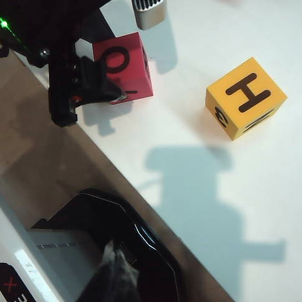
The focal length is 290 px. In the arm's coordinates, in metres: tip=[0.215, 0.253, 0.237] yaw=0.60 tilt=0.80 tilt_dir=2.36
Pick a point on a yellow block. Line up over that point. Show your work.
Yellow block: at (245, 97)
Spot straight below the gripper: (172, 233)
Gap right in the picture ≈ 0.071 m
Gap up in the picture ≈ 0.123 m
Picture right, in the arm's axes = (cos(yaw), sin(yaw)) = (cos(0.60), sin(0.60)) = (0.825, 0.565)
Picture up, in the arm's axes = (-sin(yaw), cos(yaw)) = (-0.565, 0.825)
Move = gap right × picture right + gap up × picture up = 0.071 × (0.825, 0.565) + 0.123 × (-0.565, 0.825) = (-0.011, 0.142) m
Target = tip + move = (0.215, 0.253) + (-0.011, 0.142) = (0.204, 0.395) m
Length of the move = √((-0.011)² + 0.142²) = 0.142 m
Already lined up (within 0.02 m)? 0.142 ≥ 0.02, so no
